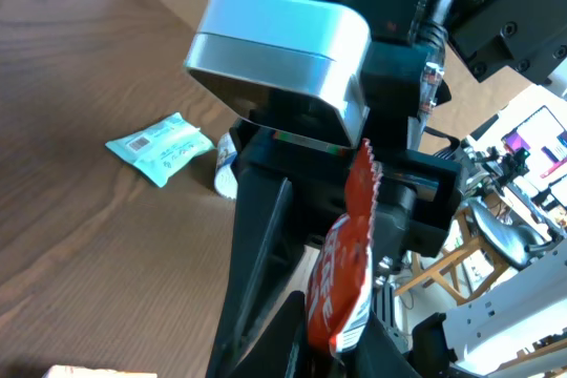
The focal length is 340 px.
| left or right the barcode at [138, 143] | Left |
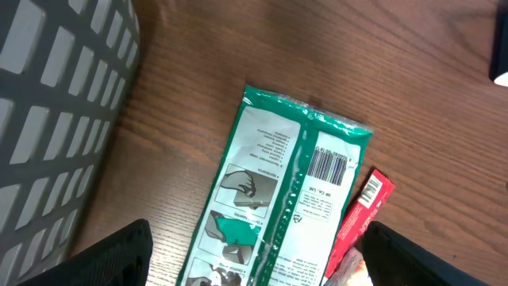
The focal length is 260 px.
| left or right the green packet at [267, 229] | Right |
